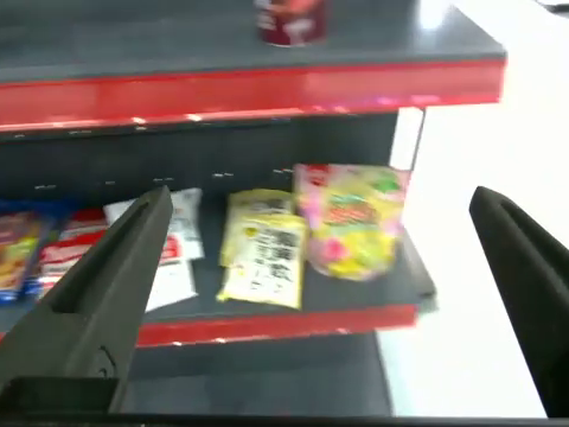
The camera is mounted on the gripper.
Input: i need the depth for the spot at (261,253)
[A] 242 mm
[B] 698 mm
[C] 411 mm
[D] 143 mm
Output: [B]
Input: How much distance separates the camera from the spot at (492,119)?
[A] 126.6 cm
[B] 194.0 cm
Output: [B]
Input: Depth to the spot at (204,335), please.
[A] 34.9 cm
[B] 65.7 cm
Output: [B]
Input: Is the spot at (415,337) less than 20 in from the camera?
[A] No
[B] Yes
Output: [A]
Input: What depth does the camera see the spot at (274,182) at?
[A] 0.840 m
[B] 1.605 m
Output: [A]
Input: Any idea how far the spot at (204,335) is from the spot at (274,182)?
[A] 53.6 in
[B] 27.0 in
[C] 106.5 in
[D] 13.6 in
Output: [D]
